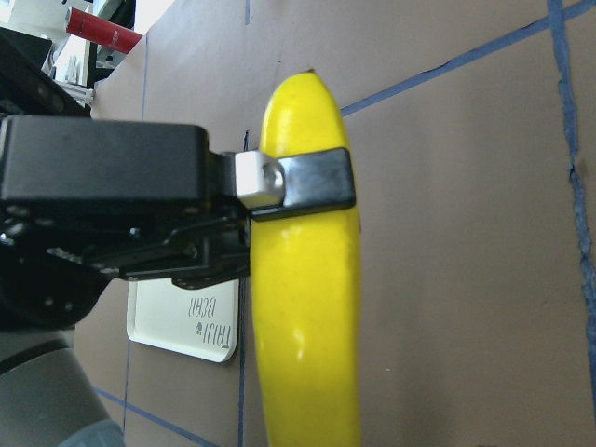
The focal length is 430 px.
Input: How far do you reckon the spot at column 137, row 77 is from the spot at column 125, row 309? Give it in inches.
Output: I'd say 20.7 inches.
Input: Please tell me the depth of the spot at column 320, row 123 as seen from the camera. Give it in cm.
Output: 14.9 centimetres from the camera.
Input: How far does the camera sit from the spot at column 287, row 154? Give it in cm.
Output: Around 14.6 centimetres.
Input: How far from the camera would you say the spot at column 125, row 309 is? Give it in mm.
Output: The spot at column 125, row 309 sits about 886 millimetres away.
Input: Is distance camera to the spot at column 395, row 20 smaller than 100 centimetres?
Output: Yes.
